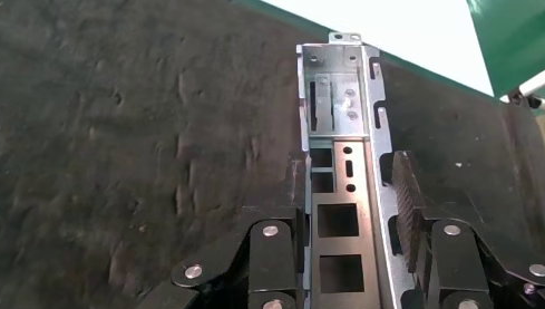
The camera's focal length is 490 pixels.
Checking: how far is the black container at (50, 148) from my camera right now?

The camera is 150 millimetres from the black container at (50, 148).

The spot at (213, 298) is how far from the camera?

104 millimetres, roughly.

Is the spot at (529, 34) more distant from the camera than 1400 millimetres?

yes

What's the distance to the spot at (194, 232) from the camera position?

Maybe 161 millimetres.

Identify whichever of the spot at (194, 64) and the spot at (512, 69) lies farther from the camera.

The spot at (512, 69) is the more distant one.

